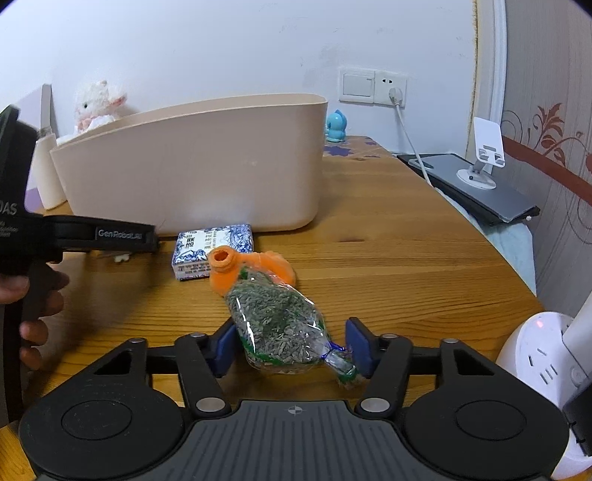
**Question:** So how far is pixel (x=248, y=58) from pixel (x=214, y=295), in millimetres? Number only.
**Answer:** 585

**Question:** Given pixel (x=214, y=295) and pixel (x=470, y=366), return the one closer to the camera.
**Answer:** pixel (x=470, y=366)

**Question:** Of the two, pixel (x=248, y=58) and pixel (x=239, y=369), which one is farther back?
**Answer:** pixel (x=248, y=58)

**Question:** Which one is more distant from the lens: pixel (x=76, y=220) or pixel (x=459, y=332)?
**Answer:** pixel (x=459, y=332)

**Question:** Camera-to-pixel (x=136, y=324) range, in millimetres? Number only.
**Answer:** 170

**Question:** Measure pixel (x=76, y=220) to pixel (x=239, y=369), straight line. I need it in millimetres. Number only.
**Answer:** 135

